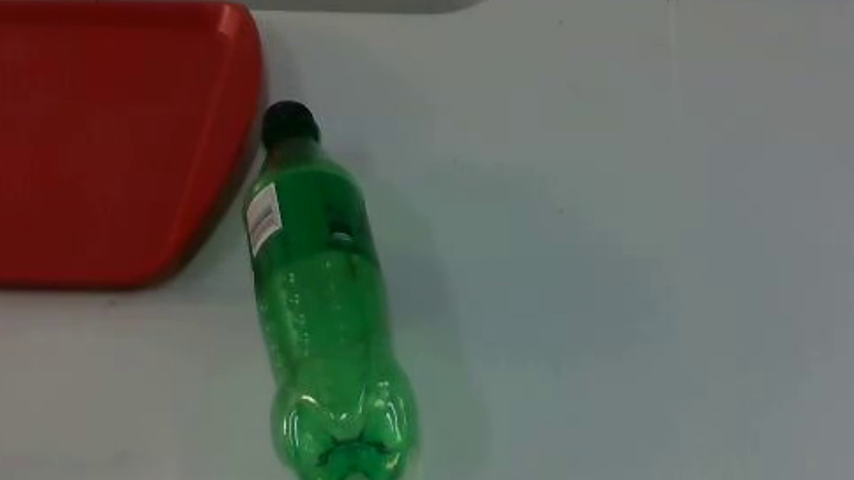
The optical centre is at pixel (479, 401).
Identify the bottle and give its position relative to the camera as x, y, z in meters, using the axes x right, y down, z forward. [-0.057, 0.007, 0.447]
